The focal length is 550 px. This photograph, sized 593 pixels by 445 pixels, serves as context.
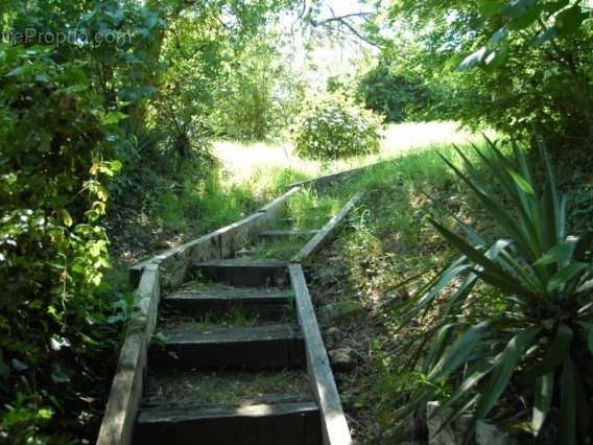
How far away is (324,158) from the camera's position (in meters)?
11.1

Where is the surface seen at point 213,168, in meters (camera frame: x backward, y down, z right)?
(-7.55, -0.74, -1.15)

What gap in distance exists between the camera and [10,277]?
5.57 ft

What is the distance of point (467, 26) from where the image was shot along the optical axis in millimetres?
4159

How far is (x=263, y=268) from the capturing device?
4.57 meters

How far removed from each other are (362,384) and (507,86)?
8.05 feet

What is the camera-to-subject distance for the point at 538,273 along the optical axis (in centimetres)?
218

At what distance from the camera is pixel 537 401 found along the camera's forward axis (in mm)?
1827

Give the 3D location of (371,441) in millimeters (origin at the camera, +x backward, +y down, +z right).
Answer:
(-2454, 974, 332)

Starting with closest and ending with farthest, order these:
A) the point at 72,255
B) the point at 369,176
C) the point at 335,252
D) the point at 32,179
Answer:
the point at 32,179
the point at 72,255
the point at 335,252
the point at 369,176

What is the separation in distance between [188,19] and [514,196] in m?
6.84

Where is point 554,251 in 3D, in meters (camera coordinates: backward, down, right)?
(-1.48, 0.08, 0.69)

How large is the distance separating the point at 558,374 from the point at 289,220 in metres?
4.81

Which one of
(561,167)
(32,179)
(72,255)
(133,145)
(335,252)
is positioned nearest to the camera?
(32,179)

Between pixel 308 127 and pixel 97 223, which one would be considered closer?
pixel 97 223

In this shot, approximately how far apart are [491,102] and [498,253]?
6.69 ft

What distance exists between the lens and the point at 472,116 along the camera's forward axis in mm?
3993

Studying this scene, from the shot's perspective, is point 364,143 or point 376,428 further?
point 364,143

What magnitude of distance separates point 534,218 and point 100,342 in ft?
7.15

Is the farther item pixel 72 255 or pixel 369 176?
pixel 369 176

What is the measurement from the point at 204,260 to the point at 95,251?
2375 mm

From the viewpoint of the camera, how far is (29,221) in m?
1.82

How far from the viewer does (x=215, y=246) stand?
199 inches
